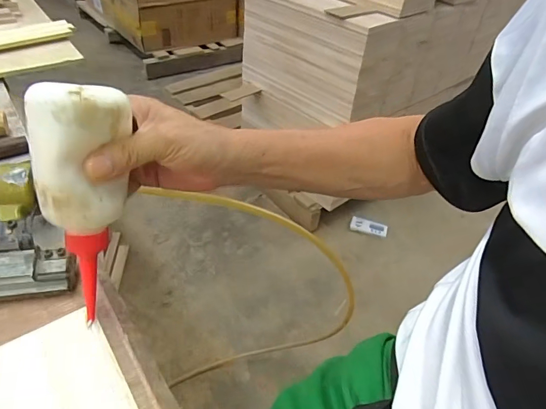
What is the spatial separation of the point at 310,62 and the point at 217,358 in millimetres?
830

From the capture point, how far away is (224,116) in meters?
1.75

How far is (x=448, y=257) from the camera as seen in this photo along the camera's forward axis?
127.3cm

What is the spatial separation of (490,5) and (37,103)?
1499mm

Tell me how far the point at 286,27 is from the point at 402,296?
2.859ft

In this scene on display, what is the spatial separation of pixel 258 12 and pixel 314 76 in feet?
0.92

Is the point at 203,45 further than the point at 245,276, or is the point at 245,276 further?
the point at 203,45

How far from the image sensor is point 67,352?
0.29 meters

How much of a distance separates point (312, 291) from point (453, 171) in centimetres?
91.2

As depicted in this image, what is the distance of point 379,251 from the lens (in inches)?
51.03

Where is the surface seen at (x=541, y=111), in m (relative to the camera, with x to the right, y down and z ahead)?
(0.138, -0.048, 0.203)

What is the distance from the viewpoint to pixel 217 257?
1.30 m

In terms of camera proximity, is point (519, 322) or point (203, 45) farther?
point (203, 45)

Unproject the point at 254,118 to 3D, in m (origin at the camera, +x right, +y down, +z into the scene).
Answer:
(-0.062, -0.295, 1.352)

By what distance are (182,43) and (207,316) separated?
5.741 feet

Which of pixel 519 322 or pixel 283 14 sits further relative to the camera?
pixel 283 14

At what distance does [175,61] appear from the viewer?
2.28 m

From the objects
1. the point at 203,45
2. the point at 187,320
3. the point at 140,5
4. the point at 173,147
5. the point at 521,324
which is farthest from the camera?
the point at 203,45

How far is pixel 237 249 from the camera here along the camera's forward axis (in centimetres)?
129.8

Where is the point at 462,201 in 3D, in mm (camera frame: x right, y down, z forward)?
(158, -2, 327)

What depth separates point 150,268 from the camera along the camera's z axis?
1170mm

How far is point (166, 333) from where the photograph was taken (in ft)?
3.38

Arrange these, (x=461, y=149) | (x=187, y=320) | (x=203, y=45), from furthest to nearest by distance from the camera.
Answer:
(x=203, y=45) → (x=187, y=320) → (x=461, y=149)
